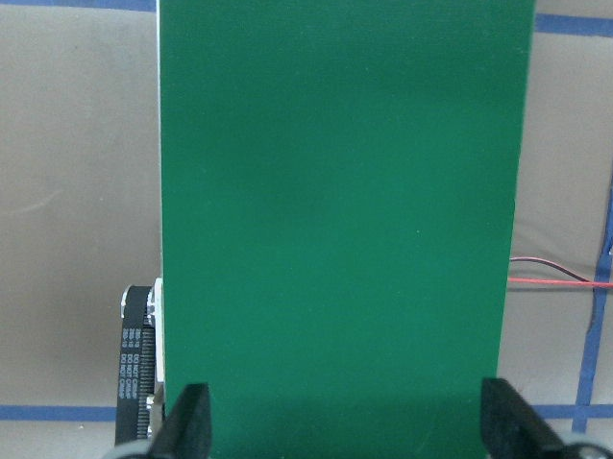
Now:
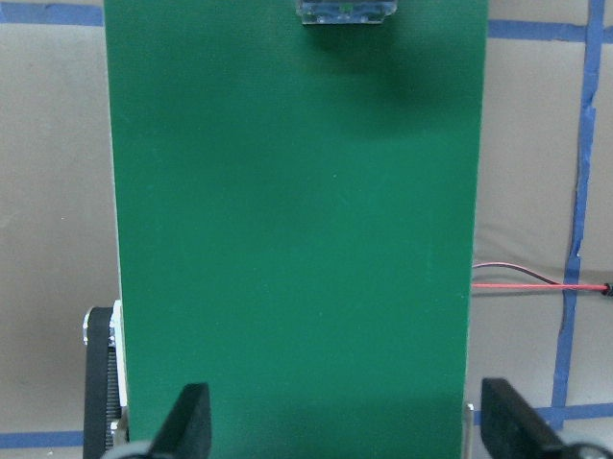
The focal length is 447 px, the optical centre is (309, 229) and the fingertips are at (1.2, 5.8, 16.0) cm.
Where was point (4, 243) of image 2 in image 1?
[44, 220]
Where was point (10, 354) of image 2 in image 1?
[47, 329]
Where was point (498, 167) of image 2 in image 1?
[532, 163]
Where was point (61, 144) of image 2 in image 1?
[103, 126]
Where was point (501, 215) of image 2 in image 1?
[532, 211]
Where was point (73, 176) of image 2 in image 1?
[113, 158]
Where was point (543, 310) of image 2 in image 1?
[572, 307]
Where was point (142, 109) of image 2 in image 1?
[189, 101]
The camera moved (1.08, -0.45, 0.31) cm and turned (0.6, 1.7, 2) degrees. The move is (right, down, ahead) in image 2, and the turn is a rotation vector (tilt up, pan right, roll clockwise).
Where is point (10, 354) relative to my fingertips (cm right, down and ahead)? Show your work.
Same point in image 1: (47, 329)
Lens distortion: small
With the camera's turn undone = (47, 329) rotated by (-0.6, -1.7, -2) degrees = (32, 345)
Disparity in x = 32 − 10 = 22 px
Pixels from centre = 32 − 309 = -277 px
Depth = (focal length × move right − pixels from centre × move ahead) / disparity = (447 × 1.08 − (-277) × 0.31) / 22 = (482.76 − (-85.87)) / 22 = 568.63 / 22 = 25.8 cm
Right of the camera ≈ -17.4 cm
Down from the camera ≈ 7.3 cm
From the fingertips = (right, down, depth) − fingertips = (-17.4, 7.3, 25.8) − (1.2, 5.8, 16.0) = (-18.6, 1.5, 9.8) cm
Between the fingers? no
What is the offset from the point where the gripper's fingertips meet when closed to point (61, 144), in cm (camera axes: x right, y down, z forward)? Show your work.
Same point in image 1: (103, 126)
Lens distortion: small
With the camera's turn undone = (103, 126) rotated by (-0.6, -1.7, -2) degrees = (84, 137)
Disparity in x = 84 − 61 = 23 px
Pixels from centre = 84 − 309 = -225 px
Depth = (focal length × move right − pixels from centre × move ahead) / disparity = (447 × 1.08 − (-225) × 0.31) / 23 = (482.76 − (-69.75)) / 23 = 552.51 / 23 = 24.0 cm
Right of the camera = (x − centre x) × depth / focal length = (61 − 309) × 24.0 / 447 = -13.3 cm
Down from the camera = (y − centre y) × depth / focal length = (144 − 229) × 24.0 / 447 = -4.6 cm
From the fingertips = (right, down, depth) − fingertips = (-13.3, -4.6, 24.0) − (1.2, 5.8, 16.0) = (-14.5, -10.4, 8.0) cm
Between the fingers? no
